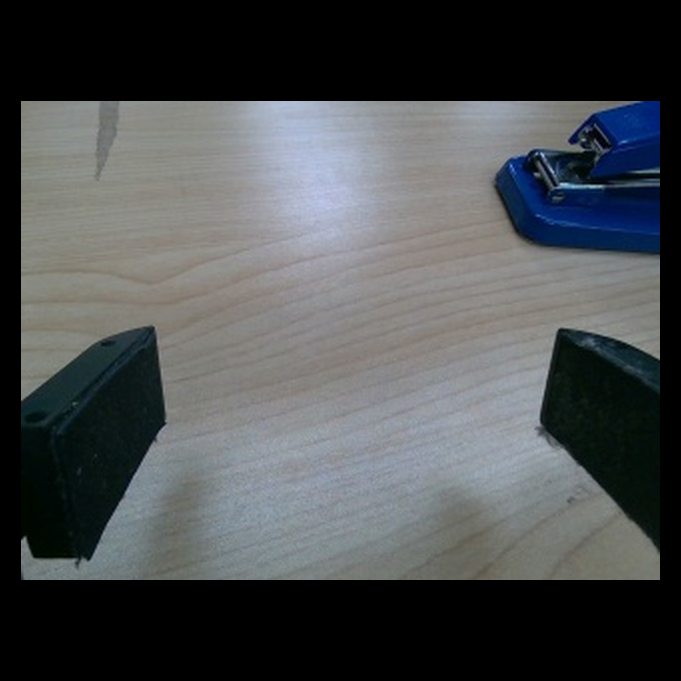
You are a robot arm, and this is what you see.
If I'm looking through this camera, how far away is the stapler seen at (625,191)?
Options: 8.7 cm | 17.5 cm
17.5 cm

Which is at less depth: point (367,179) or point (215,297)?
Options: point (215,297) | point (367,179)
point (215,297)

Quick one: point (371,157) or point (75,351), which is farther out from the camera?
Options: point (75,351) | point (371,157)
point (371,157)

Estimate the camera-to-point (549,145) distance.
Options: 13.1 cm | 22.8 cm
22.8 cm

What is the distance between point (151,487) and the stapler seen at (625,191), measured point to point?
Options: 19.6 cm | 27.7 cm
19.6 cm

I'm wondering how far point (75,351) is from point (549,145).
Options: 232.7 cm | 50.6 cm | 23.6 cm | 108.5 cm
23.6 cm

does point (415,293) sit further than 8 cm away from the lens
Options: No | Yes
Yes

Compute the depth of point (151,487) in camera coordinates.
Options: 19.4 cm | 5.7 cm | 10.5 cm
10.5 cm

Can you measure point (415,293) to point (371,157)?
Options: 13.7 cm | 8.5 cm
8.5 cm

